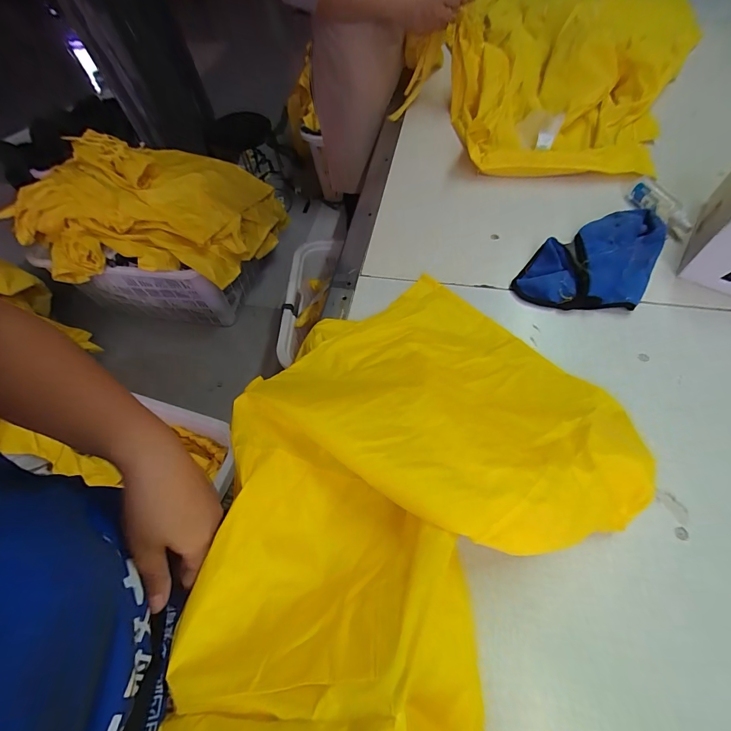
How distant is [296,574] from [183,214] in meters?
1.355

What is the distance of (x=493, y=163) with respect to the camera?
2.582 ft

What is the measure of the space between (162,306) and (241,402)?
1448 millimetres

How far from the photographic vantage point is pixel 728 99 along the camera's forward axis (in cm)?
121.4

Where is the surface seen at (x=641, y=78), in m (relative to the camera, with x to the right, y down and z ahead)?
(0.713, -0.742, 0.910)

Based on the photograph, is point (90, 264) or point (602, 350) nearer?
point (602, 350)

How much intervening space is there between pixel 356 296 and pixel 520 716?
570 mm

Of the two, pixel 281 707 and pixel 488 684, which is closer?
pixel 281 707

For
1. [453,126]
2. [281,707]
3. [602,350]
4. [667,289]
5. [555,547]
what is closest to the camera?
[281,707]

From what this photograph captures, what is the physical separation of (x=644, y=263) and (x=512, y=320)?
0.255 metres

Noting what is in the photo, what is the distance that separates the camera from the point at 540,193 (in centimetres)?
79.0

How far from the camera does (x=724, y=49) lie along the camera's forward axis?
123.3 cm

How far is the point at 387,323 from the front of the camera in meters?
0.562

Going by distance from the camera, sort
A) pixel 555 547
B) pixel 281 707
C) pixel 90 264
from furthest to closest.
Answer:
pixel 90 264, pixel 555 547, pixel 281 707

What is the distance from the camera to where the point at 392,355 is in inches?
19.96

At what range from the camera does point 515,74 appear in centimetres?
101.9

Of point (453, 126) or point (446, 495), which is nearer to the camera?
point (446, 495)

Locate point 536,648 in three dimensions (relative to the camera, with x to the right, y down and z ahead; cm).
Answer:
(17.8, 29.3, 36.5)

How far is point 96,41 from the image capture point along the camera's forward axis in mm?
1376

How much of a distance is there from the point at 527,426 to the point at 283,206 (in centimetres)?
164.9

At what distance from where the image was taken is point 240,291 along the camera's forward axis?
1645 mm

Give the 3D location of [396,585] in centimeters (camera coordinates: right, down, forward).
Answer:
(2.4, 17.0, 27.2)

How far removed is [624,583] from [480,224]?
2.402 feet
